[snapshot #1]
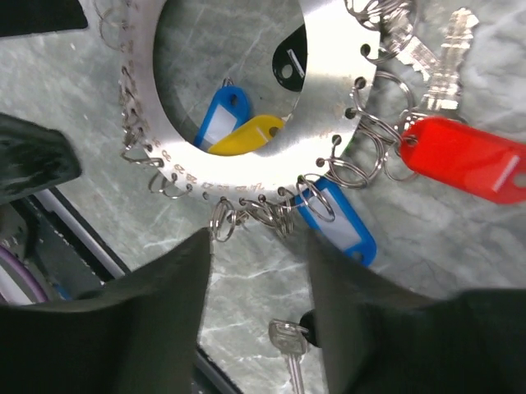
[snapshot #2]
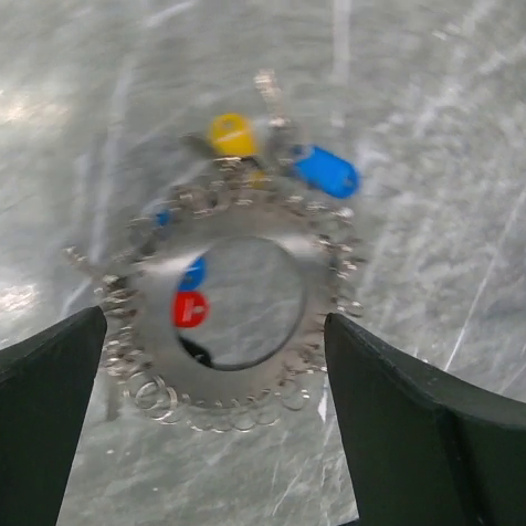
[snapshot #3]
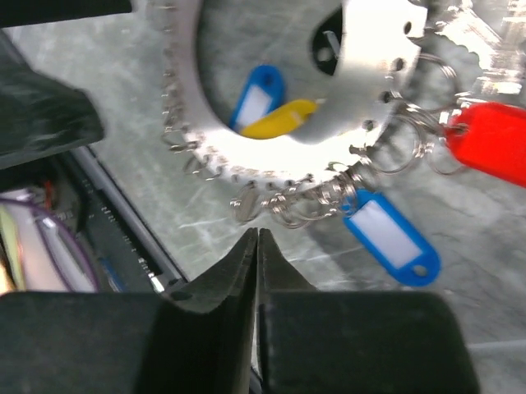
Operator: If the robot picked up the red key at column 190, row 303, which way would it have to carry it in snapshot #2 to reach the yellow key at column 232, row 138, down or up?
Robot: up
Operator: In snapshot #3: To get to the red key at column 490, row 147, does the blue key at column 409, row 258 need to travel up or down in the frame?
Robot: up
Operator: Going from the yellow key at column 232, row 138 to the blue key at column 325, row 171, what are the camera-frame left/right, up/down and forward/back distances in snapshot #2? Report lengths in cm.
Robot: 5.5 right, then 1.4 down, then 1.8 forward
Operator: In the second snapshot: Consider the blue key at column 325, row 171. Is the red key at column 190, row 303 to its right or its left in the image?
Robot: left
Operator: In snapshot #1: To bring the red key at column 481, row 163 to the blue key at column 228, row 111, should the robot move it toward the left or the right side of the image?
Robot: left
